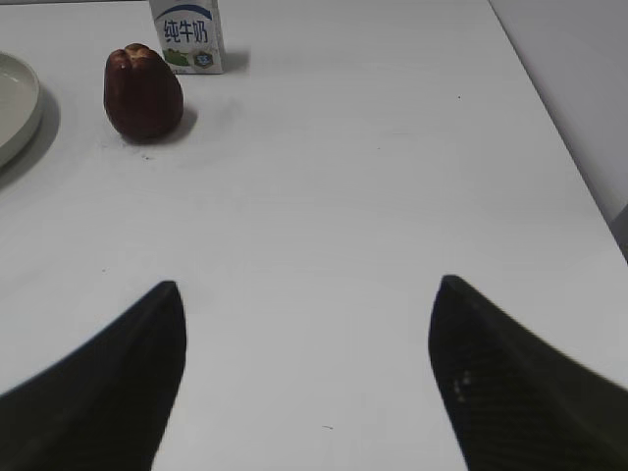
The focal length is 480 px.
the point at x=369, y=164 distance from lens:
442 millimeters
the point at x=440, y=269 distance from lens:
367 millimeters
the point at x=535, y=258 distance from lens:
366 millimeters
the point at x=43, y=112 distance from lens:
524 millimeters
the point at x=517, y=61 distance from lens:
531 millimeters
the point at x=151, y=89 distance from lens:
439 millimeters
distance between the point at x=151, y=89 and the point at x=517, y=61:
385 millimeters
